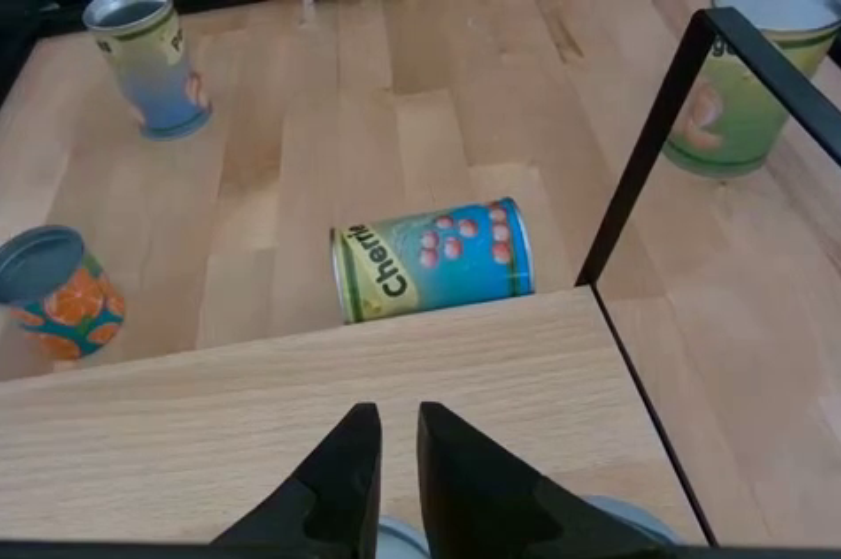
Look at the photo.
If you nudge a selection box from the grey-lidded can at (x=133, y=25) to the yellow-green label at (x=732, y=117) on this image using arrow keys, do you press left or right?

right

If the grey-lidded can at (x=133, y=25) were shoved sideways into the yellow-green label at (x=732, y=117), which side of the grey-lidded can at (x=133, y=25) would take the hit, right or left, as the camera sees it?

right

